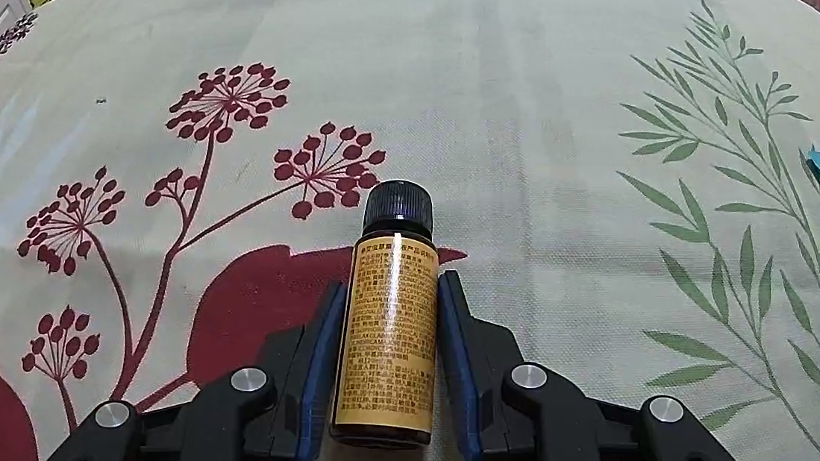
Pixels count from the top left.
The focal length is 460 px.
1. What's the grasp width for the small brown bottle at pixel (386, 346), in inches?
0.8 inches.
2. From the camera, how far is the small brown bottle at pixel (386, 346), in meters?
0.095 meters.
